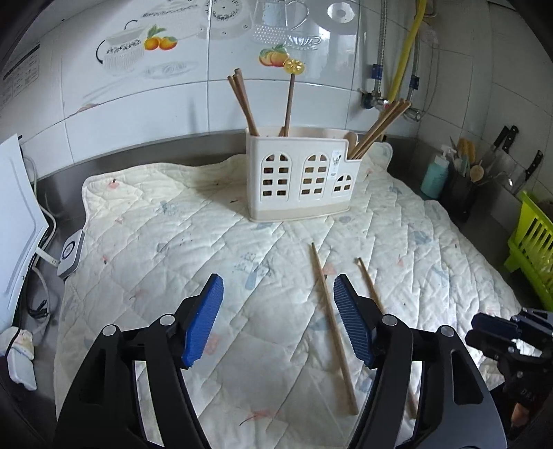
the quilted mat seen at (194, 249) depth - 0.29 m.
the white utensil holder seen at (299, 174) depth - 0.31 m.
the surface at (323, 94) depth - 0.41 m.
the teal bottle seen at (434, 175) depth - 0.47 m.
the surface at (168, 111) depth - 0.33 m.
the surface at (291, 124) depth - 0.44 m.
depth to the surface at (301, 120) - 0.44 m.
